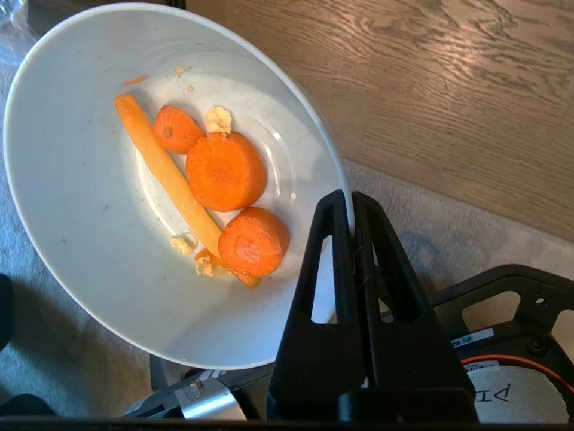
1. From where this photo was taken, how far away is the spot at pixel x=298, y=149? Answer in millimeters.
About 141 millimeters
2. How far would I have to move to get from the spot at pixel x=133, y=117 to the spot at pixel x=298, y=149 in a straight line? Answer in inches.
About 2.5 inches
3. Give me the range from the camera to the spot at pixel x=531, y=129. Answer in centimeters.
About 62.3 centimeters
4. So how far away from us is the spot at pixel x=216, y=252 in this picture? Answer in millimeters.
About 161 millimeters
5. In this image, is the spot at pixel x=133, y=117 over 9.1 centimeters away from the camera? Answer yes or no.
Yes
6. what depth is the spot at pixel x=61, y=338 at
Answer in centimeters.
About 106.5 centimeters
